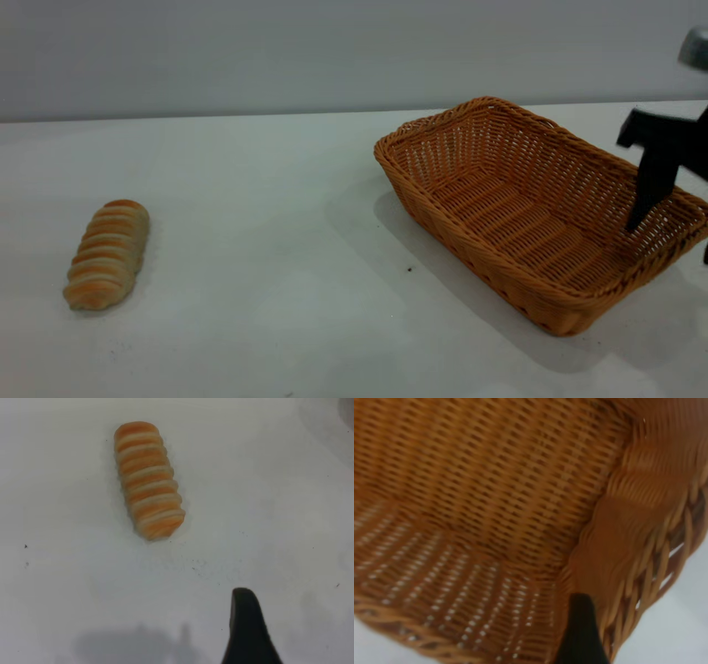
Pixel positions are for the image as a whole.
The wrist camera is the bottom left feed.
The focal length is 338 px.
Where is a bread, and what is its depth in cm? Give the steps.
Pixel: (147, 480)
Edges: (132, 422), (163, 538)
Span in the image = √((163 − 132)² + (538 − 422)²) = 120 px
Real span ≈ 12.4 cm
Depth = focal length × real span ÷ span in the image = 338 × 12.4 ÷ 120 = 34.9 cm
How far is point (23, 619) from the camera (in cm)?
32.4
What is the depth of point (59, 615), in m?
0.33
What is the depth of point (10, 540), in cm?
34.6
